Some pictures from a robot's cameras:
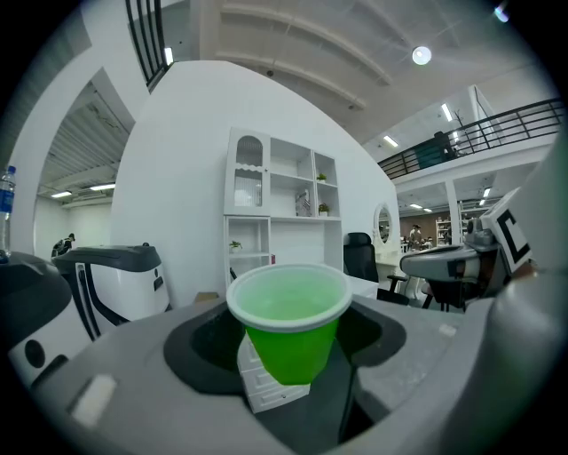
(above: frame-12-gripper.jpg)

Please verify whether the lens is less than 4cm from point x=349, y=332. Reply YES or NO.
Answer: NO
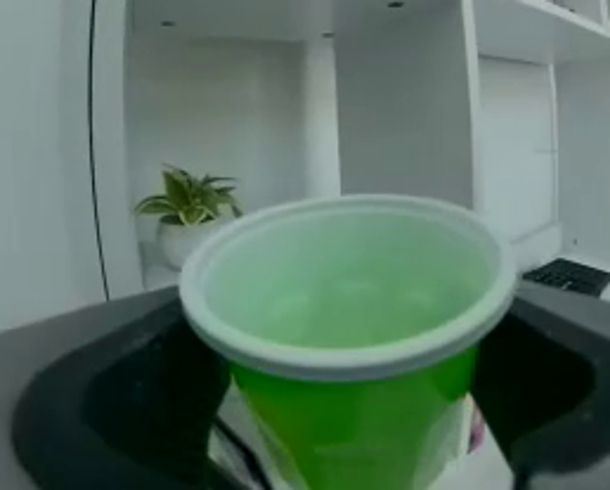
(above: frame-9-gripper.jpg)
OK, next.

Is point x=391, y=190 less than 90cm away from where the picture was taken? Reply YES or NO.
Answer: YES
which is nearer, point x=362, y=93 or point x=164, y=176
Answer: point x=164, y=176
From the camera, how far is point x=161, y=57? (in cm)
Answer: 40cm
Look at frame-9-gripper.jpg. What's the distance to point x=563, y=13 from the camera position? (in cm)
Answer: 31cm
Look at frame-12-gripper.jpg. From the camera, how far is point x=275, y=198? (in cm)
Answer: 116cm
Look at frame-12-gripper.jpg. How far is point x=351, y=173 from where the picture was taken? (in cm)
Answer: 160cm
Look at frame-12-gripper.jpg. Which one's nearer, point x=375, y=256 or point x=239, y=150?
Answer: point x=239, y=150
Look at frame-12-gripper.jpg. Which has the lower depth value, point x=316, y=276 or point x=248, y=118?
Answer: point x=316, y=276
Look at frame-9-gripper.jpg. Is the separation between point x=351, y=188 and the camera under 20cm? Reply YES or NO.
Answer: NO
